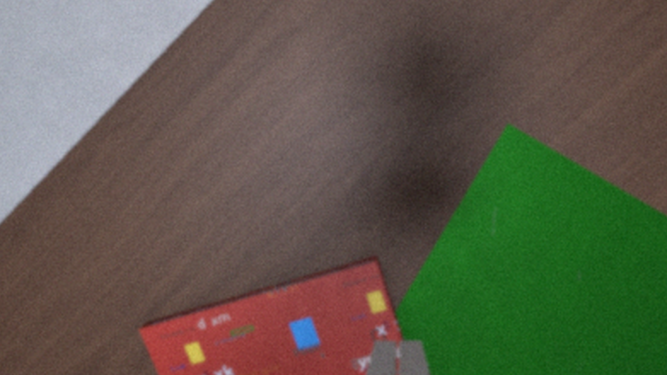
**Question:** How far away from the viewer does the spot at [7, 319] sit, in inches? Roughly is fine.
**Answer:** The camera is 12 inches from the spot at [7, 319].

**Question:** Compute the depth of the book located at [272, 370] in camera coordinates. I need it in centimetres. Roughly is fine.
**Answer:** 28 centimetres.

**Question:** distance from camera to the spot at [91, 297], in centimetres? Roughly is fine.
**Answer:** It's about 30 centimetres away.

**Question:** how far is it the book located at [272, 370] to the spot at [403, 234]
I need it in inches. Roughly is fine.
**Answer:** Approximately 5 inches.

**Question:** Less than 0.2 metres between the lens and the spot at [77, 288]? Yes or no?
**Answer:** no

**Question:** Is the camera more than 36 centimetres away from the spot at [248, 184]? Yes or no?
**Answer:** no

